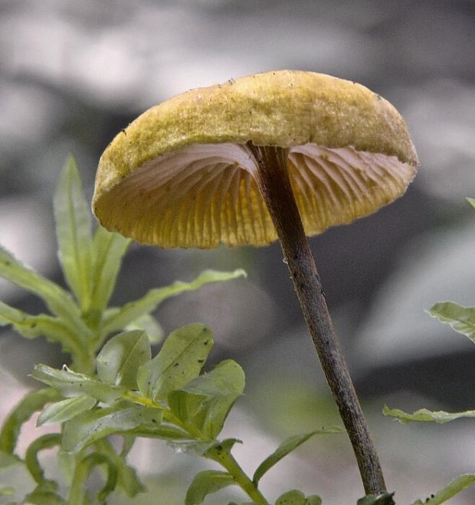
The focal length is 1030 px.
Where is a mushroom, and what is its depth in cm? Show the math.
Pixel: (264, 187)
Opposite edges: (172, 98), (384, 483)
Apparent size = sqrt((384 - 172)**2 + (483 - 98)**2) = 440 px
Real size ~ 2.4 cm
Depth = focal length * real size / apparent size = 1030 * 2.4 / 440 = 5.6 cm
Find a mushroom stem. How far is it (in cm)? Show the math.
Pixel: (315, 307)
Opposite edges: (263, 148), (376, 491)
Apparent size = sqrt((376 - 263)**2 + (491 - 148)**2) = 361 px
Real size ~ 1.9 cm
Depth = focal length * real size / apparent size = 1030 * 1.9 / 361 = 5.4 cm
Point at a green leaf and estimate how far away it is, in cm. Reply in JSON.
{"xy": [73, 232], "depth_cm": 6.5}
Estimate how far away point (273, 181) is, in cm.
5.7
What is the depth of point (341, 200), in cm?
6.7
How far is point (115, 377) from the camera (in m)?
0.05
